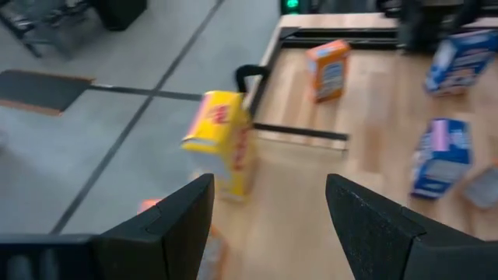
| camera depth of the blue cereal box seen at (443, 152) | 0.334 m |
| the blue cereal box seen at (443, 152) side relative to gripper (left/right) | Right |
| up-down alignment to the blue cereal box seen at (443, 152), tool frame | Down 0.072 m |
